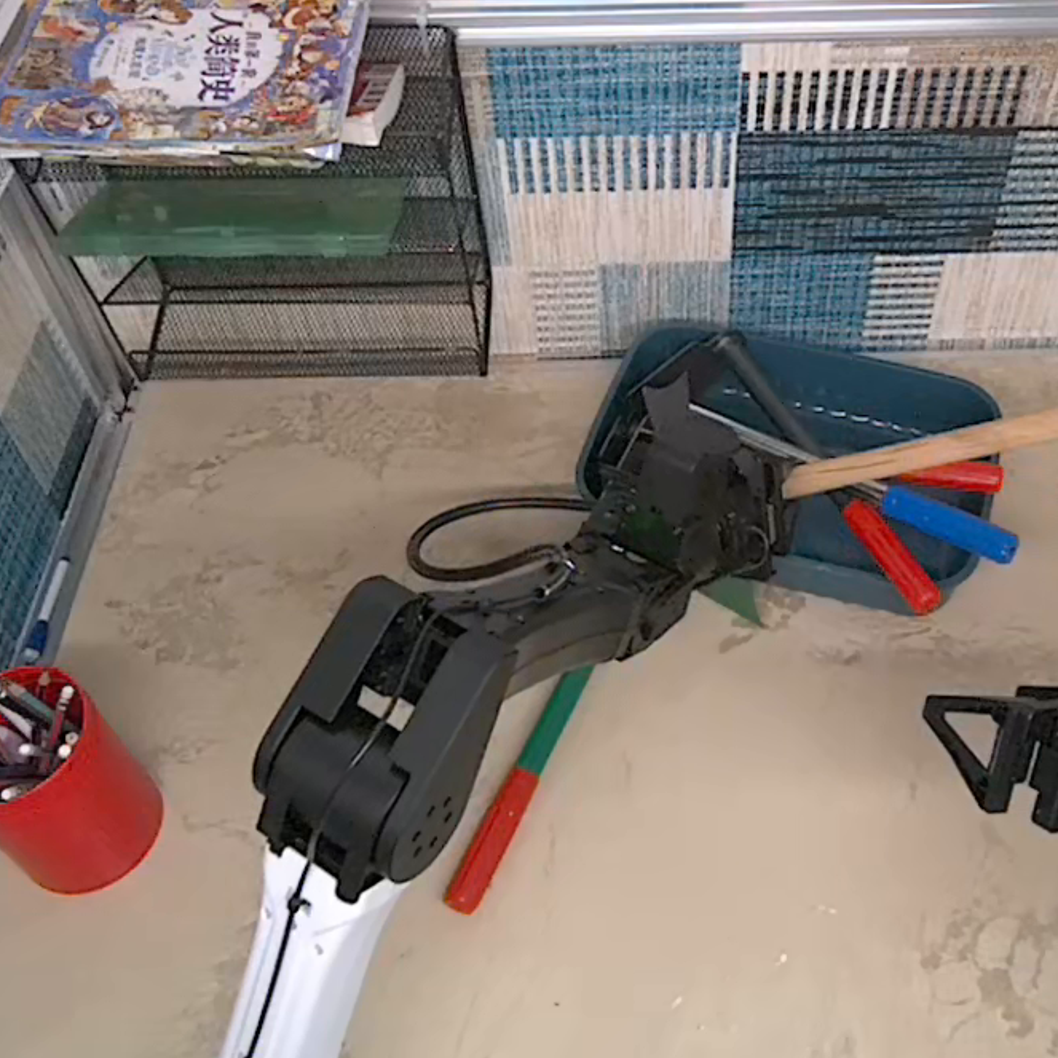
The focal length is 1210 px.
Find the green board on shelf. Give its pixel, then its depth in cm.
(296, 219), 102.4 cm
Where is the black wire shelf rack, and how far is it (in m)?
(366, 264), 1.173 m
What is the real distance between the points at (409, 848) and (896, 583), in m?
0.496
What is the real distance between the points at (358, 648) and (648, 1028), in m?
0.401
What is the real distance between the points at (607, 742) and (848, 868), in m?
0.211
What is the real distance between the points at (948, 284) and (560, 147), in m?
0.415
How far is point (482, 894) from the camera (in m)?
0.882
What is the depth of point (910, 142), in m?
1.090
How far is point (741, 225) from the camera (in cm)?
115.5
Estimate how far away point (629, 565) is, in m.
0.807
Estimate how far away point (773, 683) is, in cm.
101.8
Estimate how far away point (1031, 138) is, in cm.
108.7
